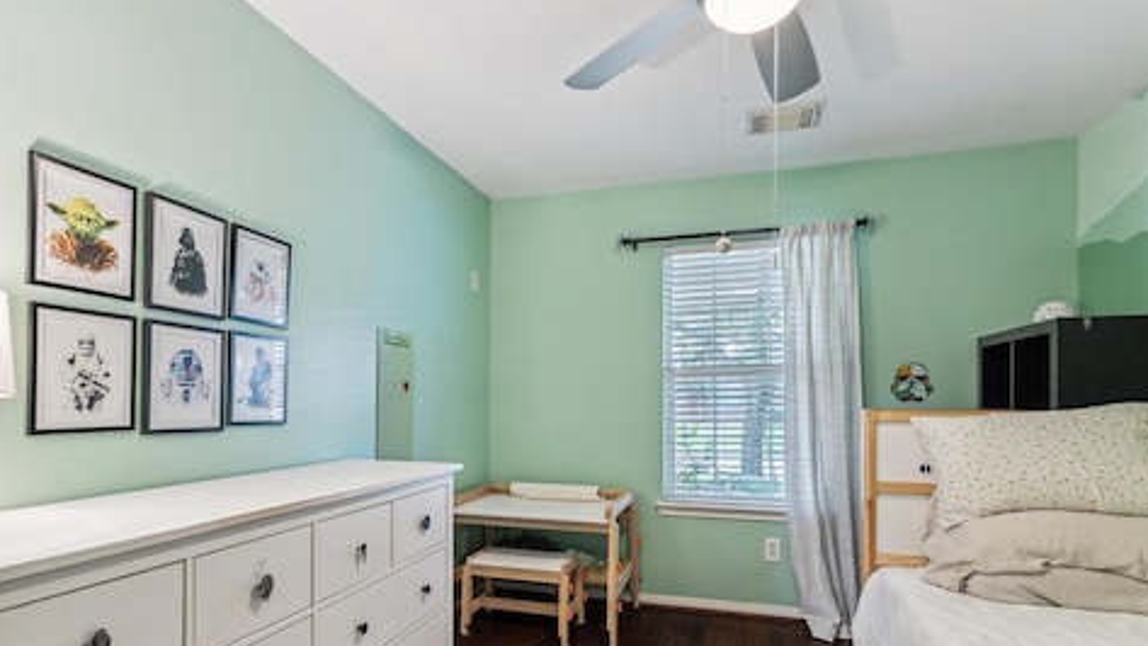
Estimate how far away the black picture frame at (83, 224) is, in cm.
144.0
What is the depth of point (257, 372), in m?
1.992
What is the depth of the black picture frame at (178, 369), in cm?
171.7
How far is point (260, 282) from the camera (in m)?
1.977
